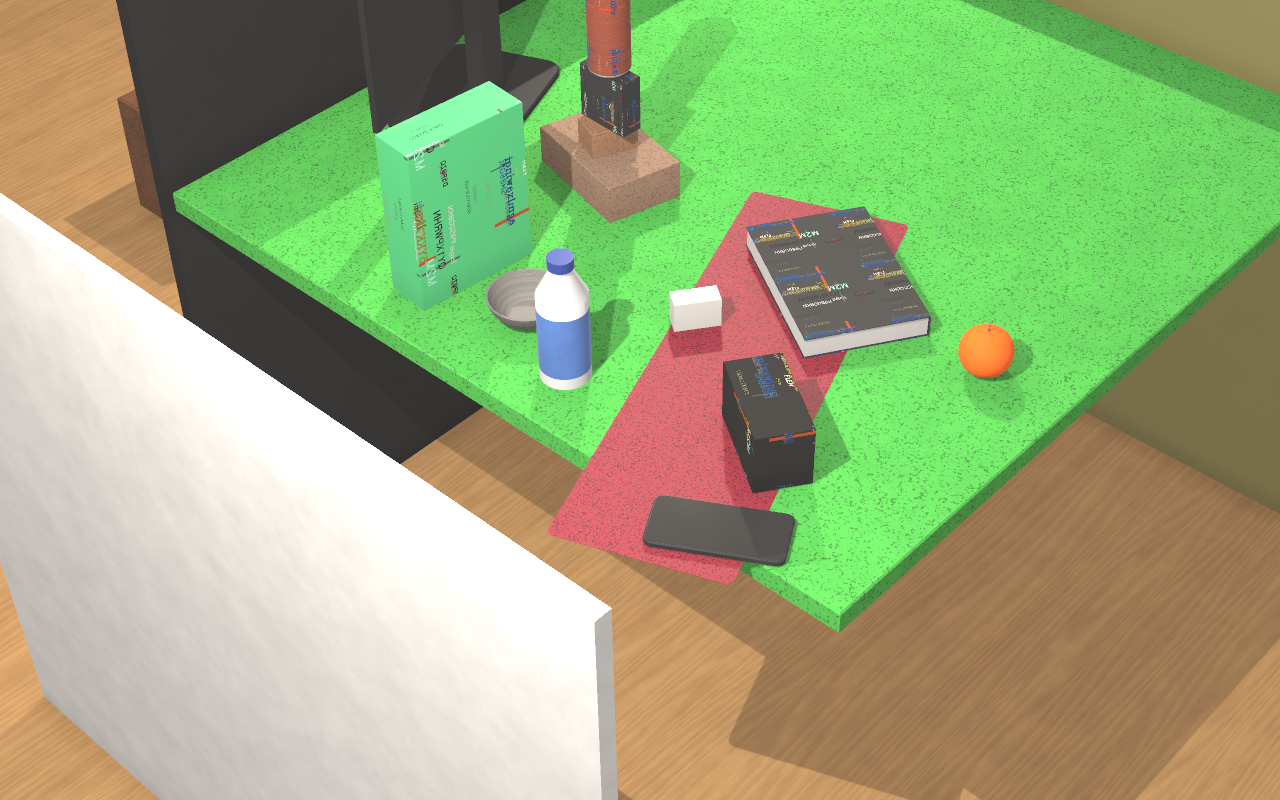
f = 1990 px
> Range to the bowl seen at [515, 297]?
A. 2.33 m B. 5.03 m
A
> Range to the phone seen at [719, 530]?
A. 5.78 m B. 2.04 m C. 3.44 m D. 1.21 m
B
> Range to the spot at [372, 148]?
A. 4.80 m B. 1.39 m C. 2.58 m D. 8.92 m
C
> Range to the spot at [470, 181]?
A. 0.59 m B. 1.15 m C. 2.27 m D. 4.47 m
C
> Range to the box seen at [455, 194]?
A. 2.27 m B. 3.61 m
A
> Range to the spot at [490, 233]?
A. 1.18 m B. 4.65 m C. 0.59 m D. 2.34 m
D
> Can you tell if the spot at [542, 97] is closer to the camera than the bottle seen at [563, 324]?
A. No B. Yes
A
